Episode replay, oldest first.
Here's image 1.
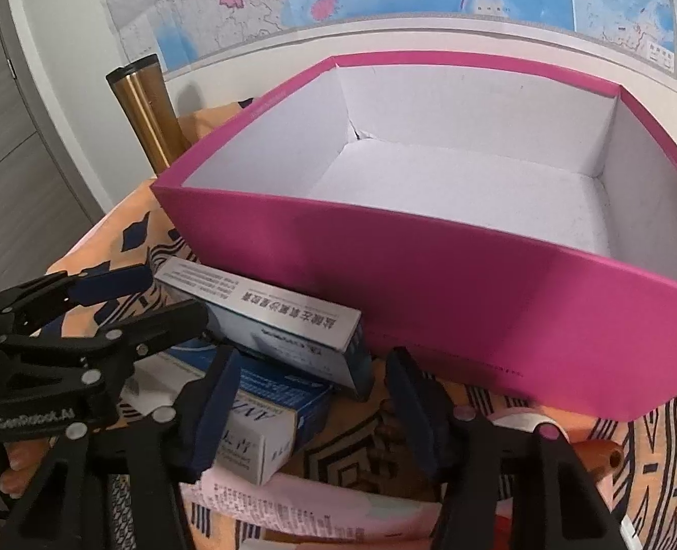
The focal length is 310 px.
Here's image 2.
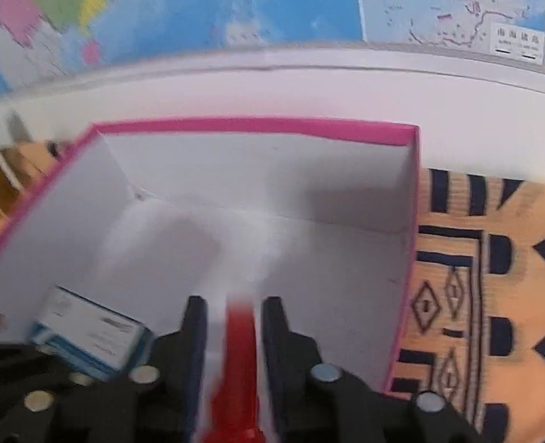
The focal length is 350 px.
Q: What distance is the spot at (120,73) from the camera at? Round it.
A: 31 cm.
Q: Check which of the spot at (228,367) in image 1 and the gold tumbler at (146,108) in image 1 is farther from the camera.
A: The gold tumbler at (146,108) in image 1.
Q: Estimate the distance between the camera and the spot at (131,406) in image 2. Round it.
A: Close to 7 cm.
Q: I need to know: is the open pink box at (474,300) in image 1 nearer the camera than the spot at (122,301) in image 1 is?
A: Yes.
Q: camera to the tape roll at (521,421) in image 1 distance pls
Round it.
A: That's 10 cm.
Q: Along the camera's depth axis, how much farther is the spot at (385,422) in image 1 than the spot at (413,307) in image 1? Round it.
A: Just about 3 cm.
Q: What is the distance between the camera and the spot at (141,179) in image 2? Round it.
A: 34 cm or so.
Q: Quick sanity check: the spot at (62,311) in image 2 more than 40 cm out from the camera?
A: No.
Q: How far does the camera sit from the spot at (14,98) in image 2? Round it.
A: Roughly 43 cm from the viewpoint.
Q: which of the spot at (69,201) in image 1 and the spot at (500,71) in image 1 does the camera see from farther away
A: That's the spot at (69,201) in image 1.
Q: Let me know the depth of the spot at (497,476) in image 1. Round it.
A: Somewhere near 5 cm.
